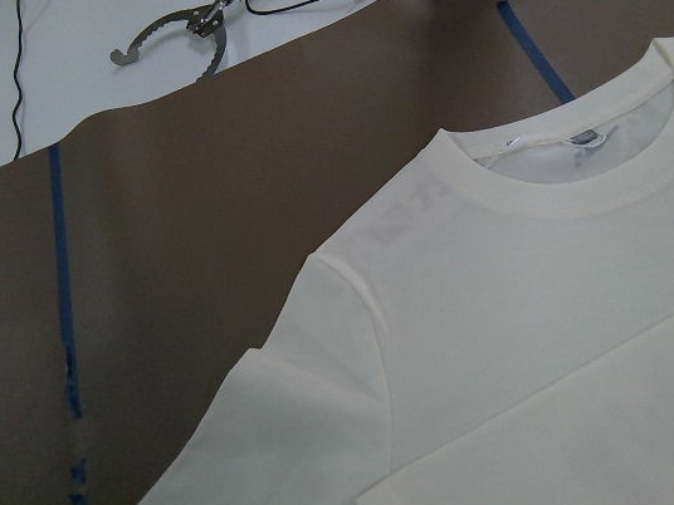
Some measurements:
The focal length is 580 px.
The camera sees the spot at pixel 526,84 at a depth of 16.8 inches.
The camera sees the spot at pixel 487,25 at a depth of 18.1 inches.
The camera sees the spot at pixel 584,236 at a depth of 14.3 inches.
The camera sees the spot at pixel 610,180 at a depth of 14.8 inches.
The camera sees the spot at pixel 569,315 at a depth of 13.5 inches.
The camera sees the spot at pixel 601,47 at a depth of 16.7 inches.
